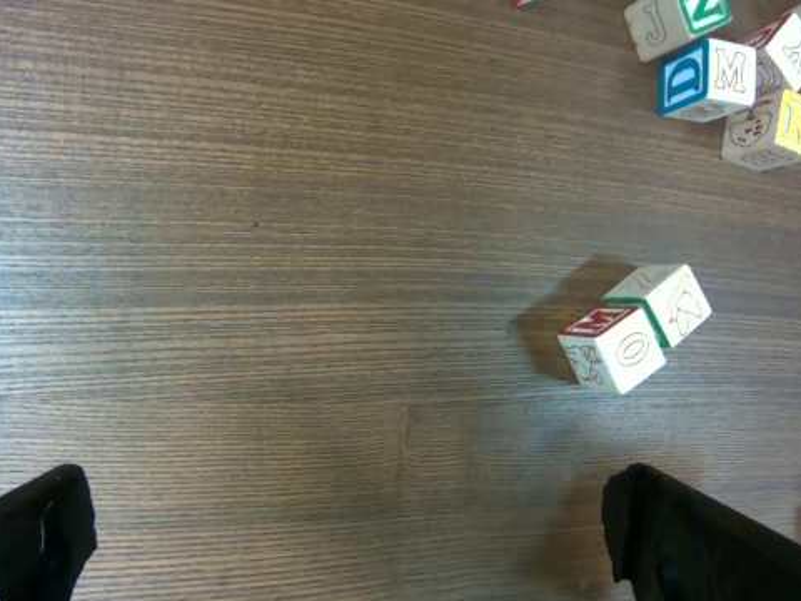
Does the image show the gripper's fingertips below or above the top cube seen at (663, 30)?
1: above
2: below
2: below

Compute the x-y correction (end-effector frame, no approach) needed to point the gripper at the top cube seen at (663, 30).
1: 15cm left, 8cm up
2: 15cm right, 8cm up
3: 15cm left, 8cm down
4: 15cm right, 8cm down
2: 15cm right, 8cm up

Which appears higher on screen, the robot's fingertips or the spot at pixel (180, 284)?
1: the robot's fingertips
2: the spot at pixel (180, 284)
2: the spot at pixel (180, 284)

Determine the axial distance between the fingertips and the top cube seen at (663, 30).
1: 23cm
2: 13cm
1: 23cm

